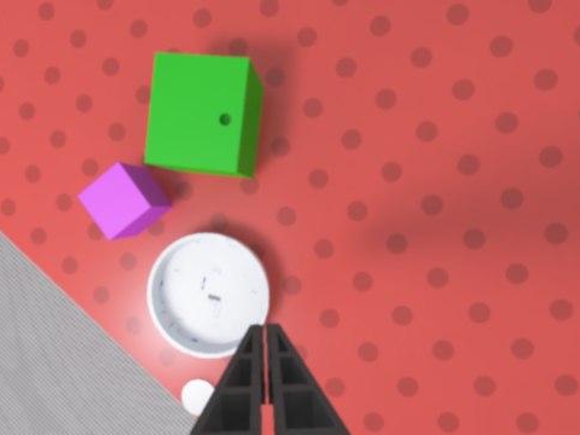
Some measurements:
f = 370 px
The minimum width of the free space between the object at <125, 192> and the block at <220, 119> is 18 mm.
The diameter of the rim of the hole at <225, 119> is 7 mm.
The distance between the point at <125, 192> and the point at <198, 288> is 78 mm.
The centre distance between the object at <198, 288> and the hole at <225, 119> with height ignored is 105 mm.
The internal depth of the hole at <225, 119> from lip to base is 5 mm.
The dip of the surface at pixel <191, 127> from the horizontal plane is 0°.
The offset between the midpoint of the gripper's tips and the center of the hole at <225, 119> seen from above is 105 mm.
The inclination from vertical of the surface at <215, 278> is 90°.
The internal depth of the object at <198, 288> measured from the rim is 14 mm.
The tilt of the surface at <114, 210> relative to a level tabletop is 0°.
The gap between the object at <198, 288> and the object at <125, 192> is 23 mm.
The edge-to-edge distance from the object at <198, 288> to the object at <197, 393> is 25 mm.
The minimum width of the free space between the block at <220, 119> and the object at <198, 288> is 38 mm.
